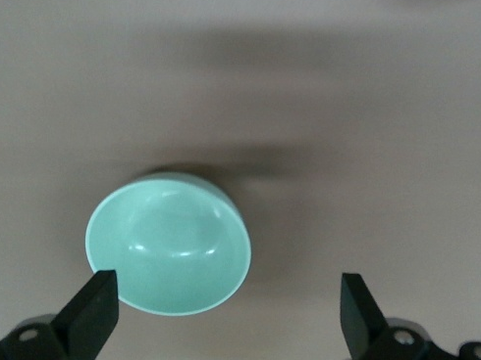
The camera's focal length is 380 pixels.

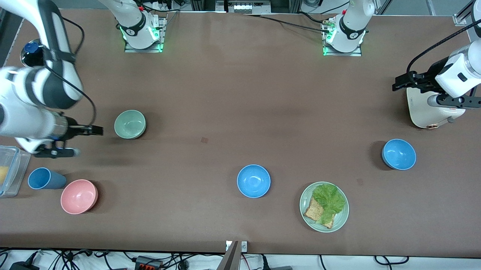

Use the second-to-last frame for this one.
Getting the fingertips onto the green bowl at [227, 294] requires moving 1.3 cm to the left, 8.5 cm down and 14.6 cm forward.
